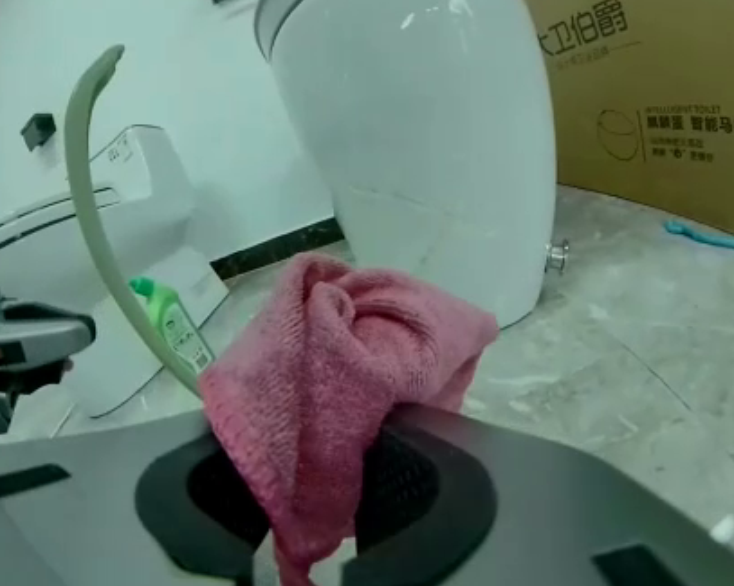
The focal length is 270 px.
<question>For my depth test, please say which of the spot at pixel x=368, y=197 and the spot at pixel x=183, y=64 is the farther object.</question>
<answer>spot at pixel x=183, y=64</answer>
<question>Tell me the distance from the camera to the spot at pixel x=258, y=161. Use m. Round it.</question>
<answer>0.84</answer>
<question>Who is nearer to the camera, the spot at pixel x=458, y=256 or the spot at pixel x=433, y=71?</question>
<answer>spot at pixel x=433, y=71</answer>
<question>Depth-wise, which is further back, the spot at pixel x=107, y=201 or the spot at pixel x=365, y=40?</question>
<answer>spot at pixel x=107, y=201</answer>
<question>I'd like to know the distance between the spot at pixel x=433, y=71 and the spot at pixel x=458, y=256. Use m. Round it.</question>
<answer>0.18</answer>
